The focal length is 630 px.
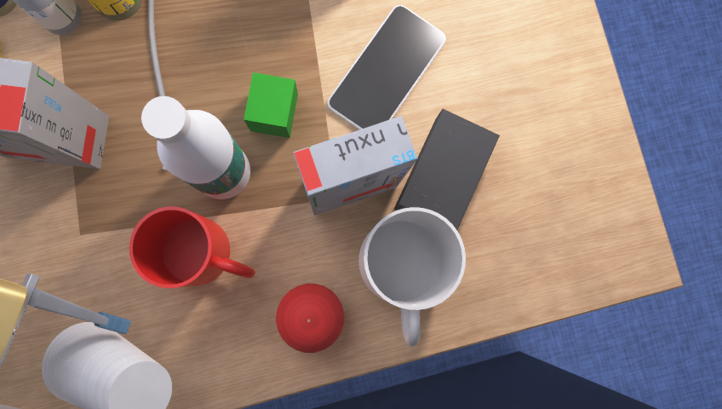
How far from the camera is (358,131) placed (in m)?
0.504

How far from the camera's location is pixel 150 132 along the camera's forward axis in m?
0.434

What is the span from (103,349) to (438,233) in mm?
321

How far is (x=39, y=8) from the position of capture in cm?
61.0

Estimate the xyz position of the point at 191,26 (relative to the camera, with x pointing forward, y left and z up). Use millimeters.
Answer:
(680, 184, 192)

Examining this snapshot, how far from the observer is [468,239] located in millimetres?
669

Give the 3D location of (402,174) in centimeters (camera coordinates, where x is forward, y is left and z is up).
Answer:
(57.0, -3.8, 2.7)

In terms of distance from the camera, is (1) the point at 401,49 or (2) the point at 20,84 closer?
(2) the point at 20,84

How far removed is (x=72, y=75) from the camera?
26.33 inches

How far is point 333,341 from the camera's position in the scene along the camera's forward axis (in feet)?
1.995

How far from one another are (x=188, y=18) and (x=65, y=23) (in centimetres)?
12.4

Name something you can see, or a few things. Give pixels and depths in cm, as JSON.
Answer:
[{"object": "mug", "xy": [412, 263], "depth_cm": 65.9}, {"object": "phone", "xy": [386, 69], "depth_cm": 67.7}, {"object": "box", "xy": [47, 118], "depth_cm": 53.0}]

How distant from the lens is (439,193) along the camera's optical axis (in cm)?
62.5

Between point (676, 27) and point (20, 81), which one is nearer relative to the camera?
point (20, 81)

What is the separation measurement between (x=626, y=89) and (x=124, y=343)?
139.3 centimetres

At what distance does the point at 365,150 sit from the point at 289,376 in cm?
27.3

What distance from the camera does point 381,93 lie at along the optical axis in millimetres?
673

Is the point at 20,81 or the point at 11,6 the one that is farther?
the point at 11,6
